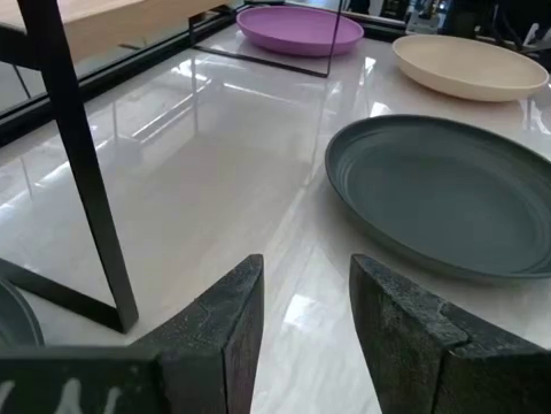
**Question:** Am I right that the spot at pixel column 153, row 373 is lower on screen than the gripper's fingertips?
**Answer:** Yes.

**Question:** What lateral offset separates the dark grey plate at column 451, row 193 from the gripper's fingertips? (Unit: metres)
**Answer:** Something like 0.140 m to the right.

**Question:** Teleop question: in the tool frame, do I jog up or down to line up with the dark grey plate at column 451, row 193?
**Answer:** Shift down.

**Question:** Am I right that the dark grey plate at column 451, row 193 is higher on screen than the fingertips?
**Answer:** Yes.

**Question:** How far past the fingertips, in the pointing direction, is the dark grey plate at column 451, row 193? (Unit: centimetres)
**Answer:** Still 20.6 cm.

